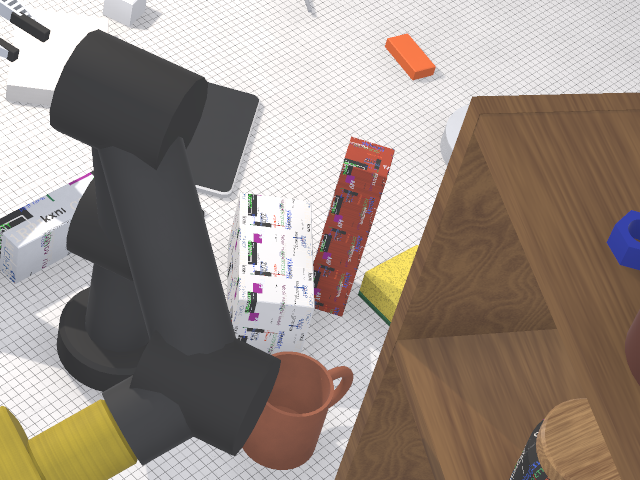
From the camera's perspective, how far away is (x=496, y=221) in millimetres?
1168

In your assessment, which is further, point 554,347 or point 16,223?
point 16,223

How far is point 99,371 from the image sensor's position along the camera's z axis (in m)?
1.448

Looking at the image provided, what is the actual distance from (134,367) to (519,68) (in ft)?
2.176

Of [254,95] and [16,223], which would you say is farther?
[254,95]

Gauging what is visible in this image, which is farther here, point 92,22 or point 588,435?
point 92,22

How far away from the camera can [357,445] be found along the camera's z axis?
1345 millimetres

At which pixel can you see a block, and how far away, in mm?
[410,56], 1848 mm

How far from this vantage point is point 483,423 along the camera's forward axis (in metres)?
1.210

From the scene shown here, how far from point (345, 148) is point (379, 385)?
505 mm

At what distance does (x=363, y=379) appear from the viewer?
60.68 inches

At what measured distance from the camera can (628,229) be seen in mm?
1020

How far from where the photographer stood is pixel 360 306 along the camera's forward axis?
160.2 centimetres

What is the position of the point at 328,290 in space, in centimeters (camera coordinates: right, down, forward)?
(0.8, 4.7, 156.6)

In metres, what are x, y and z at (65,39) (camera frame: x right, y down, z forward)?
(-0.266, -0.209, 1.741)

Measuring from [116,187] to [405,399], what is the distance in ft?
0.950

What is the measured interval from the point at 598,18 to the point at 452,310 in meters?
0.850

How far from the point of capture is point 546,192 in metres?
1.042

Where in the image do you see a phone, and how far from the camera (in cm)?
(222, 139), 170.8 cm
